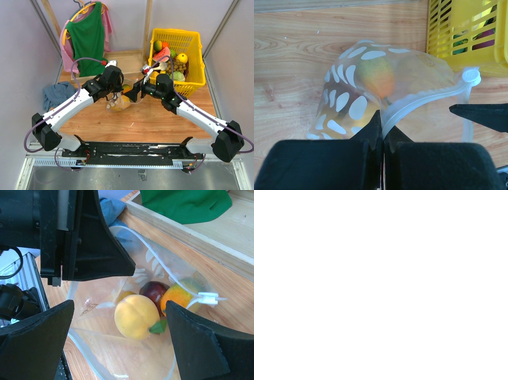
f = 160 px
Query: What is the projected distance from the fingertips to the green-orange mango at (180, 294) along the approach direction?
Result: 7.2 centimetres
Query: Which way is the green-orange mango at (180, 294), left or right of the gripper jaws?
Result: right
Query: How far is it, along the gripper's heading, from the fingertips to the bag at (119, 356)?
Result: 2.2 centimetres
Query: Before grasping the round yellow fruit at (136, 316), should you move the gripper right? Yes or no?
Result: yes
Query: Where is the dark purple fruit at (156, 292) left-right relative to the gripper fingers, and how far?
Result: right 6.4 centimetres
